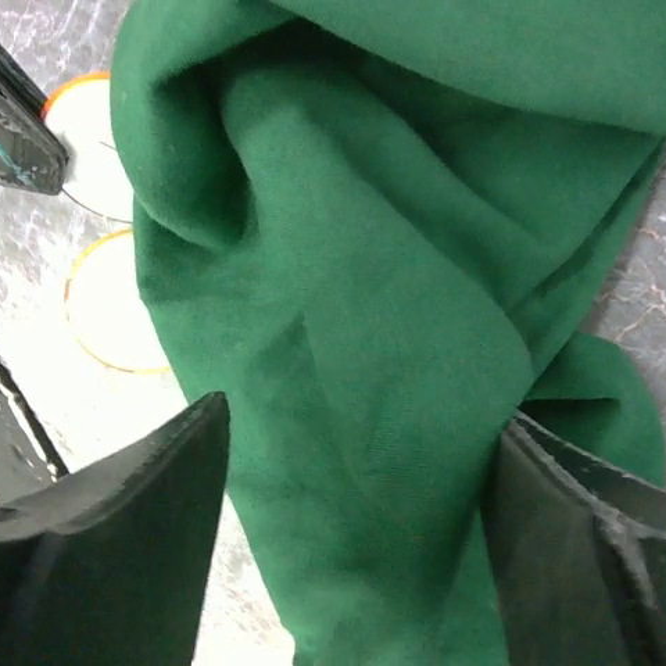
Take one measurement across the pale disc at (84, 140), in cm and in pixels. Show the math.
Physical size ≈ 3.5 cm
Edges: (72, 81), (99, 214)
Size in the image = √((99 - 72)² + (214 - 81)²) = 136 px
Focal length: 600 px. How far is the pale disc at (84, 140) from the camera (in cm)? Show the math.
Depth = focal length · physical size / size in the image = 600 · 3.5 / 136 = 15.4 cm
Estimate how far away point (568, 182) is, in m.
0.16
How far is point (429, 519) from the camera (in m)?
0.12
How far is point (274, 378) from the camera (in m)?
0.15
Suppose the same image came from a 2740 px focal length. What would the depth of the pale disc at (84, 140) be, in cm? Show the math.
Depth = focal length · physical size / size in the image = 2740 · 3.5 / 136 = 70.5 cm
